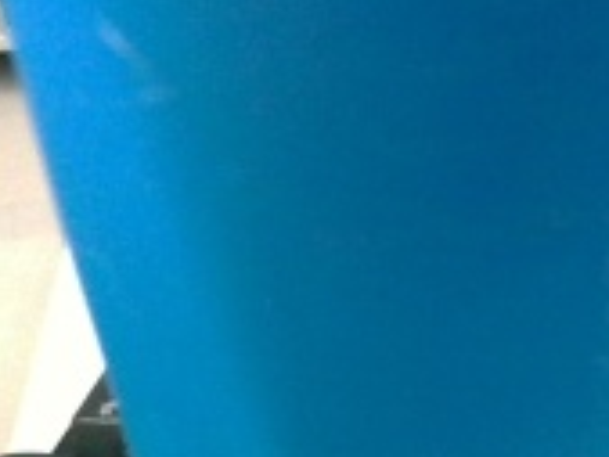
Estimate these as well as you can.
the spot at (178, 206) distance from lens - 42 millimetres.
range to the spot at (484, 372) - 45 millimetres.
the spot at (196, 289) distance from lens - 45 millimetres.
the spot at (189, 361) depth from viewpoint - 48 millimetres.
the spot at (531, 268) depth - 41 millimetres.
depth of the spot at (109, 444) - 85 millimetres.
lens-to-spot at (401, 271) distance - 42 millimetres.
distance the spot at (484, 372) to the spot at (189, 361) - 18 millimetres.
